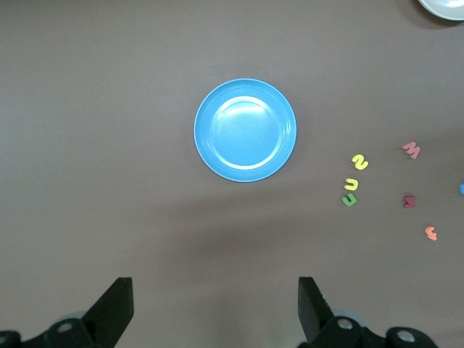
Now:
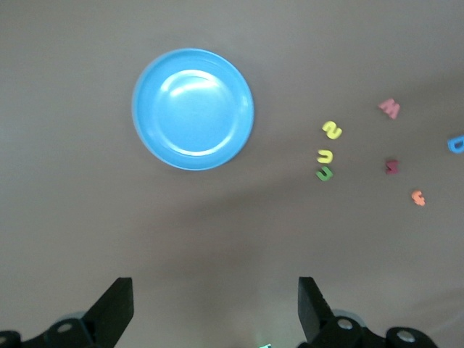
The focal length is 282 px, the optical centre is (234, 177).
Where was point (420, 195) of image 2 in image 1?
[433, 231]
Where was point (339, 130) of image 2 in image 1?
[366, 163]
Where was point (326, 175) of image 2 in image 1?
[350, 201]
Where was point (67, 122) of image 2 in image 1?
[135, 126]
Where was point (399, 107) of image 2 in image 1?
[419, 150]
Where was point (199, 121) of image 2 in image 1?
[248, 140]
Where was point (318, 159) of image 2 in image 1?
[345, 186]
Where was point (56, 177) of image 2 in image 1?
[114, 172]
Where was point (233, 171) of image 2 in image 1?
[270, 187]
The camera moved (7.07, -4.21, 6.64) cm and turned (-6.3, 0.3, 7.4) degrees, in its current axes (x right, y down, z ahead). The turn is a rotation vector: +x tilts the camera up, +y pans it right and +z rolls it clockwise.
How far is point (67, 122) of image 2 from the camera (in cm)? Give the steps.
Match in image 1: (135, 126)
Lens distortion: small
Without the rotation = (135, 126) rotated by (6.3, -0.3, -7.4) degrees = (123, 107)
Parallax in x = 123 - 67 = 56 px
Pixels from centre = 123 - 234 = -111 px
Depth = (focal length * move right - pixels from centre * move ahead) / parallax = (282 * 7.07 - (-111) * 6.64) / 56 = (1993.74 - (-737.04)) / 56 = 2730.78 / 56 = 48.8 cm
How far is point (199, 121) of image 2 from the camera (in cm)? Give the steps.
Match in image 1: (248, 140)
Lens distortion: small
Without the rotation = (248, 140) rotated by (6.3, -0.3, -7.4) degrees = (240, 107)
Parallax in x = 240 - 199 = 41 px
Pixels from centre = 240 - 234 = 6 px
Depth = (focal length * move right - pixels from centre * move ahead) / parallax = (282 * 7.07 - 6 * 6.64) / 41 = (1993.74 - 39.84) / 41 = 1953.9 / 41 = 47.7 cm
